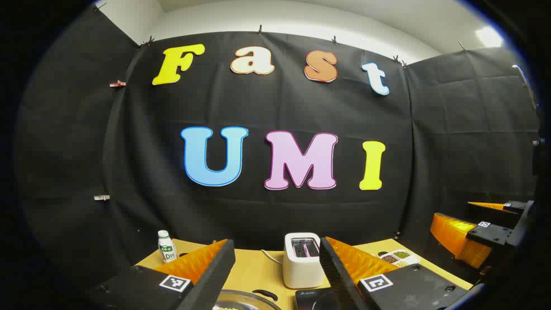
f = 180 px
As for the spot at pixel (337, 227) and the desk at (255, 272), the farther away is the spot at pixel (337, 227).
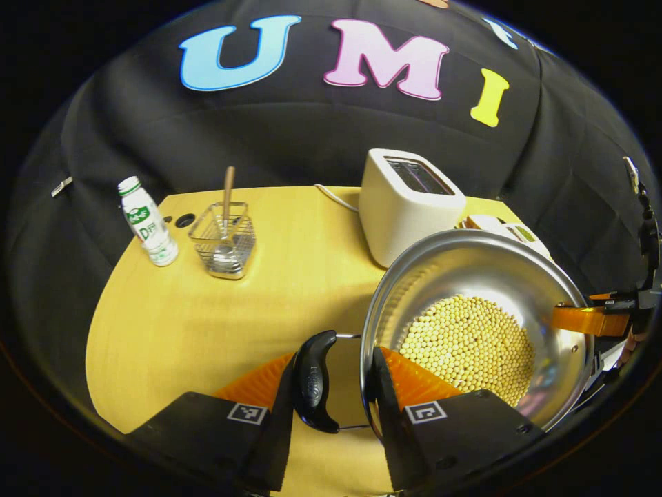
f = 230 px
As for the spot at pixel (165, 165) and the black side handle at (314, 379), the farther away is the spot at pixel (165, 165).
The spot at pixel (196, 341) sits 25.2 cm from the camera.
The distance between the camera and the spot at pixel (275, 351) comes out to 26.1 cm.
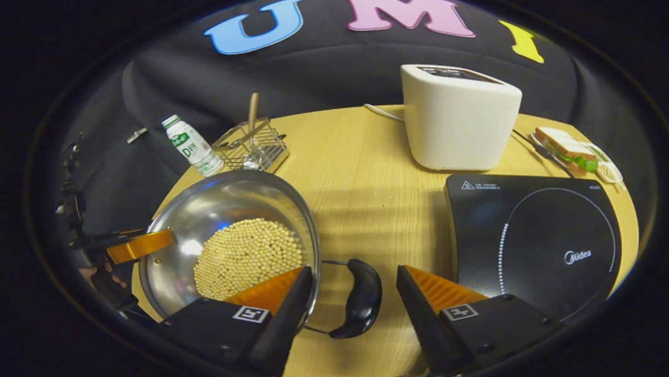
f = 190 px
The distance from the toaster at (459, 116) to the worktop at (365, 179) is 16.0 cm.
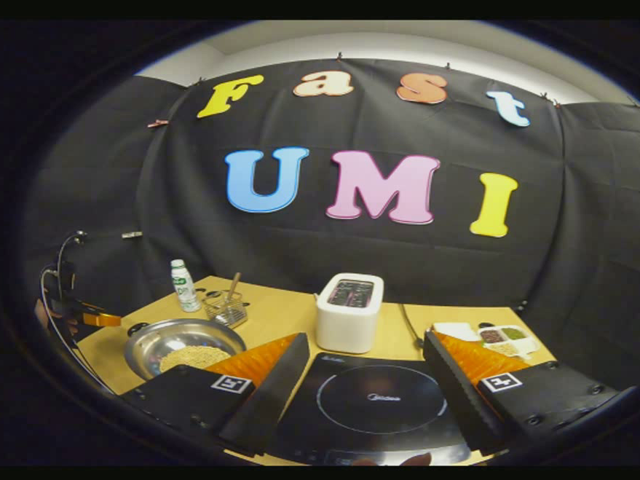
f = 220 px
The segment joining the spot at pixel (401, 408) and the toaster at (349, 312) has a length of 21.7 cm.
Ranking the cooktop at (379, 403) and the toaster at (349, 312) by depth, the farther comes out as the toaster.
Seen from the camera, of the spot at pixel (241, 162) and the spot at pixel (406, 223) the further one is the spot at pixel (241, 162).
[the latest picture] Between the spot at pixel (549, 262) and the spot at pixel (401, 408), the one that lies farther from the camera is the spot at pixel (549, 262).
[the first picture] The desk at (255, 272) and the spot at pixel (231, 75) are 103.8 cm apart.
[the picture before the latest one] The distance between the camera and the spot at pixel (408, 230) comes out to 19.5 cm.
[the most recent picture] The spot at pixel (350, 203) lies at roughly 69.2 cm from the camera.
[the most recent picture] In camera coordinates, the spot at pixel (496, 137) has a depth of 49.2 cm.
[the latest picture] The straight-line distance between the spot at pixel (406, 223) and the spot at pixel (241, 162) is 67.1 cm.
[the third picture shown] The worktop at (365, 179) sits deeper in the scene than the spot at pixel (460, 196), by 10.8 cm.
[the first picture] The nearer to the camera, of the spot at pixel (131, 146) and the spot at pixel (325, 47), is the spot at pixel (131, 146).
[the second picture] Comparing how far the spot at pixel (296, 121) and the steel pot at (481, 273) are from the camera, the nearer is the steel pot at (481, 273).
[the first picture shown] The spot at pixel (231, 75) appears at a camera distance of 85.6 cm.
